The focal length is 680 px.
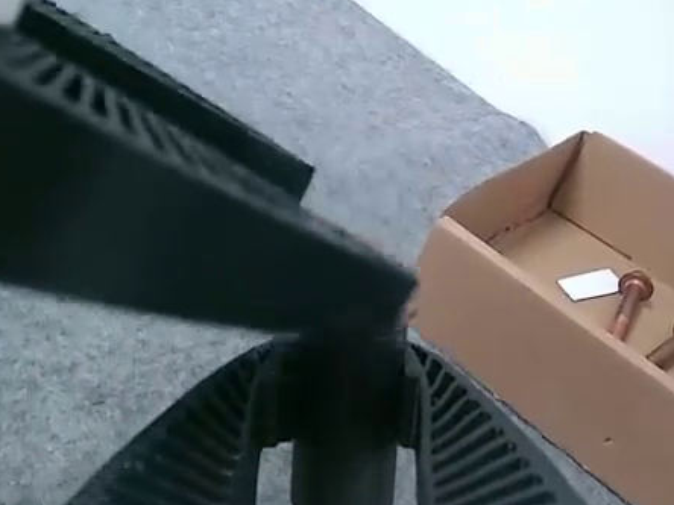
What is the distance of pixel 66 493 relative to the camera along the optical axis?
0.252 meters

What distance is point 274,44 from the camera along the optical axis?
55.2cm

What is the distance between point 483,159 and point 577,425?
24.0 cm

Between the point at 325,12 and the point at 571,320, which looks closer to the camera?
the point at 571,320

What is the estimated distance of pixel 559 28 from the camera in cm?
51.0

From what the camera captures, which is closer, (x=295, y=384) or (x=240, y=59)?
(x=295, y=384)

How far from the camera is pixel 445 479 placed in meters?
0.092

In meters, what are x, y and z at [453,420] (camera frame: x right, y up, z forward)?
(0.018, -0.026, 0.105)

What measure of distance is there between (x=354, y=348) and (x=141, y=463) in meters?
0.039

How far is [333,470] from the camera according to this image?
123 mm

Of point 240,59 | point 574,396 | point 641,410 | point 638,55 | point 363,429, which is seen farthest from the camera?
point 240,59

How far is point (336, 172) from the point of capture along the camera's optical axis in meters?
0.439

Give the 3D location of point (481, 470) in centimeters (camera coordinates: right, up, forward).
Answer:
(2.0, -3.0, 9.3)

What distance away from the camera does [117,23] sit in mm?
510

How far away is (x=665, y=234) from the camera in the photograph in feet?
1.397

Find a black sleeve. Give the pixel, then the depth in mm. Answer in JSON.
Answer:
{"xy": [339, 458], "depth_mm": 122}

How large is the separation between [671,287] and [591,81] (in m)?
0.169

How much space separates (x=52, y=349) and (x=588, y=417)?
23.1cm
